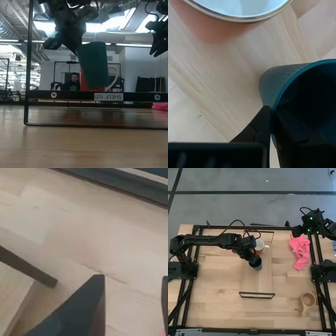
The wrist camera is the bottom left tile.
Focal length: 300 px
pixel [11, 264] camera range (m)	0.27
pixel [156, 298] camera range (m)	0.32
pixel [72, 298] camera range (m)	0.09
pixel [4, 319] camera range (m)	0.32
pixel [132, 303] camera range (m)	0.33
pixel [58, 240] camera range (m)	0.38
